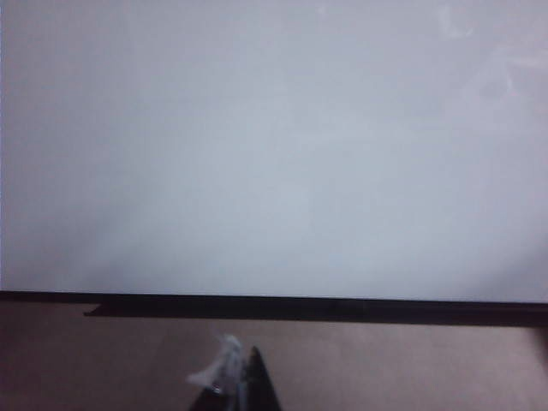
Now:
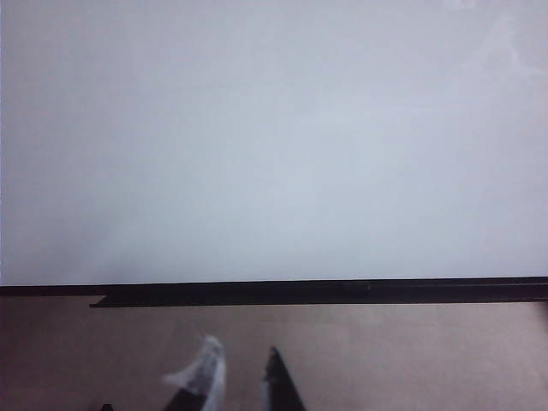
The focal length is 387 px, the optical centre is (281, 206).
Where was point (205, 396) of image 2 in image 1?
on the gripper
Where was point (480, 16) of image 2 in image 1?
[477, 48]
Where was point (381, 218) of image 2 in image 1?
[376, 238]
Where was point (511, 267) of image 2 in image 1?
[502, 291]
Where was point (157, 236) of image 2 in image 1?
[154, 247]
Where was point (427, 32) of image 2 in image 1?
[426, 60]
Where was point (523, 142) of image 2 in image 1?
[515, 169]
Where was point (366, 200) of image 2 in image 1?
[362, 219]
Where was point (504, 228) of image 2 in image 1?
[496, 252]
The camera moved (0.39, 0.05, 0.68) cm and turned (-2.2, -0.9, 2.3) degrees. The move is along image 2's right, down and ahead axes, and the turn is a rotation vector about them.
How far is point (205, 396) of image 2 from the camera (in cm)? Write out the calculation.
In image 1: it moves with the camera, so can't triangulate
Depth ≈ 7.9 cm
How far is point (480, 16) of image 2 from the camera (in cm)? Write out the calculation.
In image 1: (477, 48)
Lens distortion: small
Without the rotation = (477, 48) rotated by (2.2, 0.9, -2.3) degrees = (481, 21)
Parallax in y = 21 − 16 = 5 px, too small to triangulate
Depth ≈ 33.3 cm
